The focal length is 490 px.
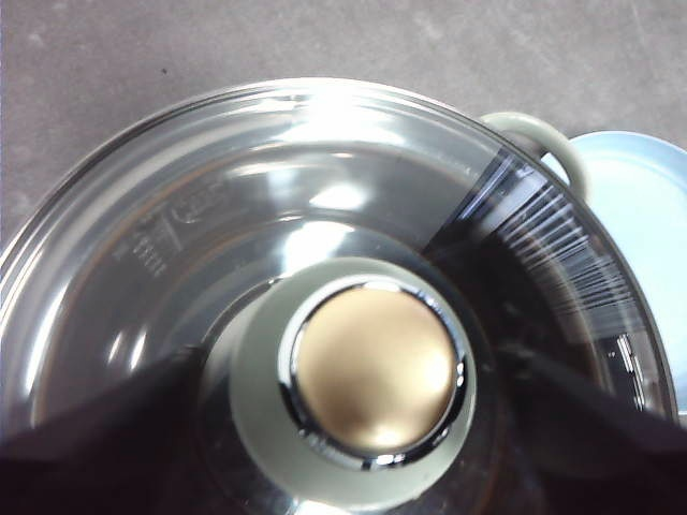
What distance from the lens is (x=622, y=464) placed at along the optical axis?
8.3cm

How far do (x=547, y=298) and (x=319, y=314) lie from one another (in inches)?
4.65

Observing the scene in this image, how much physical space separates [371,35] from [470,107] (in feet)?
0.316

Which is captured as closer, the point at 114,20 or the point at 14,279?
the point at 14,279

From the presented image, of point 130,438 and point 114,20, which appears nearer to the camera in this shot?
point 130,438

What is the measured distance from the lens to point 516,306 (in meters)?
0.197

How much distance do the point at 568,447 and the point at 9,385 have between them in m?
0.166

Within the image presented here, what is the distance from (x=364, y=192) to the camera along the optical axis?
0.667 feet

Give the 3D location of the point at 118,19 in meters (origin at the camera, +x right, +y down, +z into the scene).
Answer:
(-0.170, -0.174, 0.358)

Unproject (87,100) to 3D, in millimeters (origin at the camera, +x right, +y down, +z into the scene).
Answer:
(-181, -108, 336)

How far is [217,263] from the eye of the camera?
19.5 cm

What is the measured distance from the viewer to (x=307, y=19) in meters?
0.381

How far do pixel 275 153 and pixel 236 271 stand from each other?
50 mm

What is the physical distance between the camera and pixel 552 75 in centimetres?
39.9

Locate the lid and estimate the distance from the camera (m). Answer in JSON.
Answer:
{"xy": [247, 214], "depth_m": 0.196}

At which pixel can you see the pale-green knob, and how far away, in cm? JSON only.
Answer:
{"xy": [370, 374], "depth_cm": 10.2}

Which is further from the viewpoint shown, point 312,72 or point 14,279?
point 312,72

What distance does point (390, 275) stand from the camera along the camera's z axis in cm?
12.4

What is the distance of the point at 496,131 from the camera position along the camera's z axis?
0.195 meters
